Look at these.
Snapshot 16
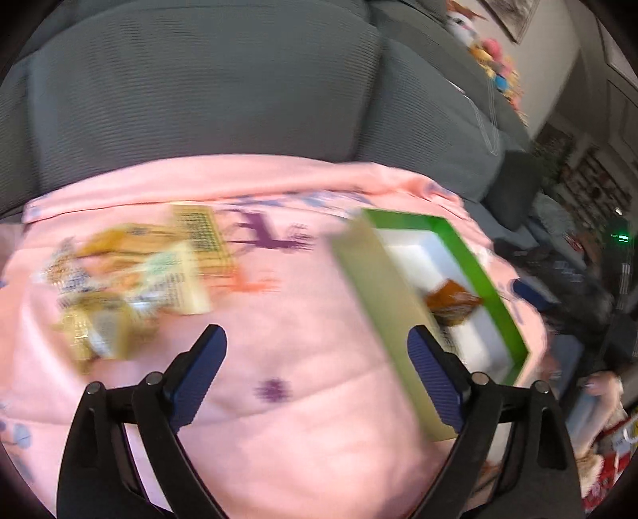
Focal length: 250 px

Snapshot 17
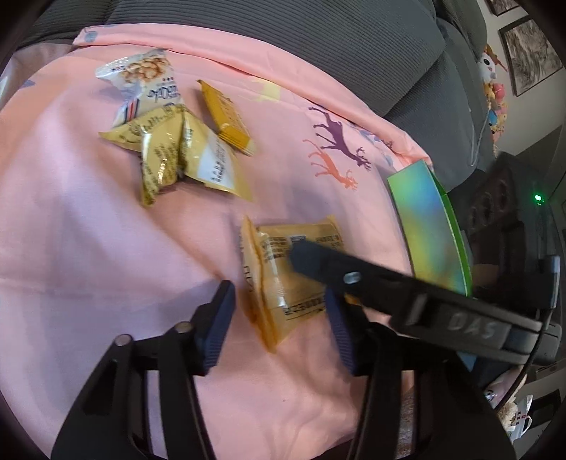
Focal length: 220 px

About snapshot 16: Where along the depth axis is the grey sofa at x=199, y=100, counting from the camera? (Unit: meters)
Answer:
0.262 m
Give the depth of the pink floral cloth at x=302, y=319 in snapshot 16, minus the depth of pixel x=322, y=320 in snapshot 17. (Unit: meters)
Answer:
0.096 m
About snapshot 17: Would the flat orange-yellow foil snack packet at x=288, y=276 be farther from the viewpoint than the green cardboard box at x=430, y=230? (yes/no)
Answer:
No
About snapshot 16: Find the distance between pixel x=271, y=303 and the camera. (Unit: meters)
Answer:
0.246 m
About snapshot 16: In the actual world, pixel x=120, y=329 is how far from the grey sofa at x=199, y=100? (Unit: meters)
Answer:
0.309 m
